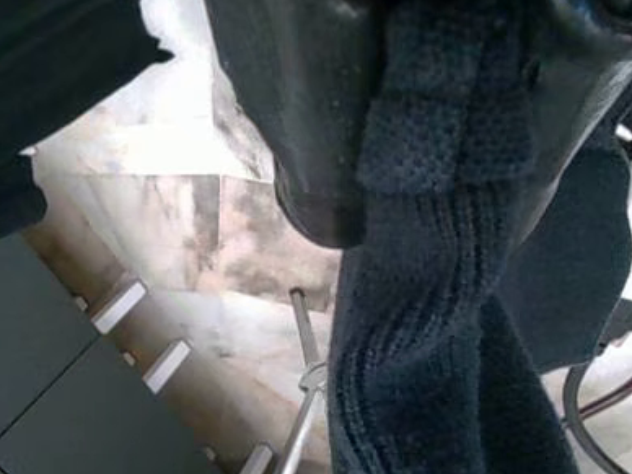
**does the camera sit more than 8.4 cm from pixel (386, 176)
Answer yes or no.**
no

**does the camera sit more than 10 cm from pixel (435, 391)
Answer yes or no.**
no

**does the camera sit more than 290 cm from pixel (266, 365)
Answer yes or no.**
no

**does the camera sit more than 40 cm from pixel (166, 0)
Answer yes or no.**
yes

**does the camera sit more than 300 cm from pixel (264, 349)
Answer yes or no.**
no

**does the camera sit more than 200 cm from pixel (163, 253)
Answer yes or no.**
no

